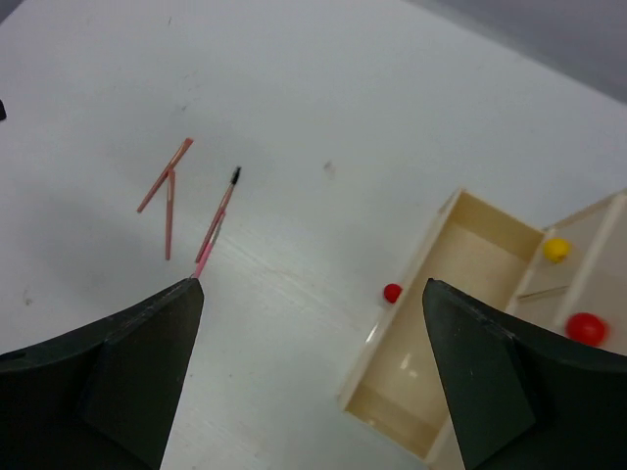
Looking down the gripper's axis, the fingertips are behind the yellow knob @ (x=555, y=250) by 4 inches.
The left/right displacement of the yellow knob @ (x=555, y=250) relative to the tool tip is 7 inches right.
